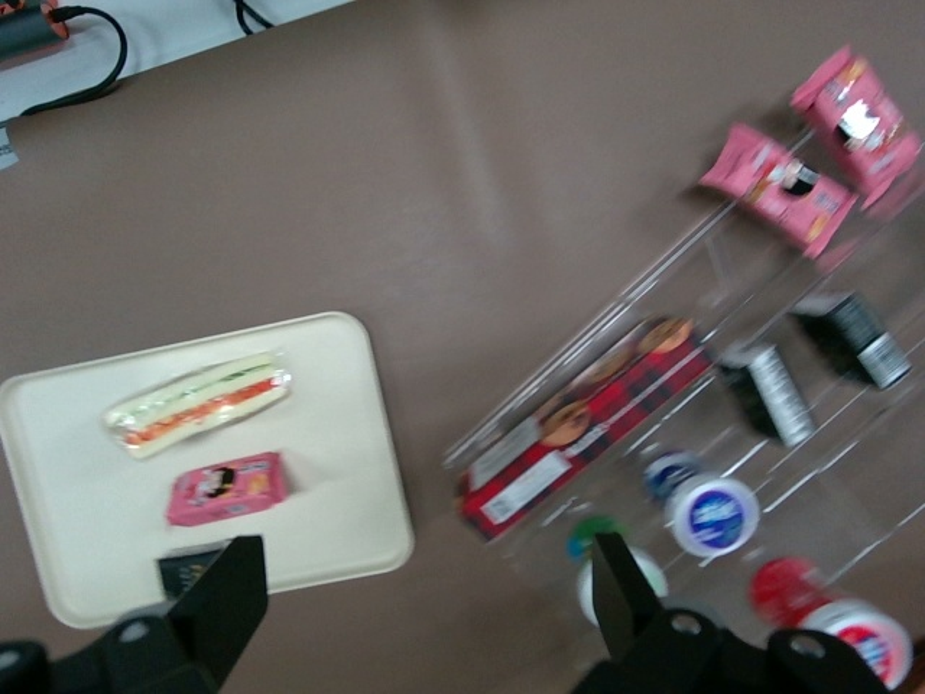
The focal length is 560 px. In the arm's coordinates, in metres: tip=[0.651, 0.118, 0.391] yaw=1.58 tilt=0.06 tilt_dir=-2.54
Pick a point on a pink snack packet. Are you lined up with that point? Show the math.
Pink snack packet: pixel (756, 172)
Where the gripper would land: (475, 370)
Offset right in the image ≈ 0.242 m
Offset up in the image ≈ 0.171 m
Image right, in the arm's axes = (cos(yaw), sin(yaw)) = (cos(1.58), sin(1.58)) = (-0.009, 1.000)
Image up, in the arm's axes = (-sin(yaw), cos(yaw)) = (-1.000, -0.009)
Move = offset right × image right + offset up × image up = 0.242 × (-0.009, 1.000) + 0.171 × (-1.000, -0.009) = (-0.173, 0.240) m
Goal = tip + move = (0.651, 0.118) + (-0.173, 0.240) = (0.478, 0.358) m
Length of the move = √((-0.173)² + 0.240²) = 0.296 m
Lined up (within 0.02 m)? 0.296 ≥ 0.02, so no
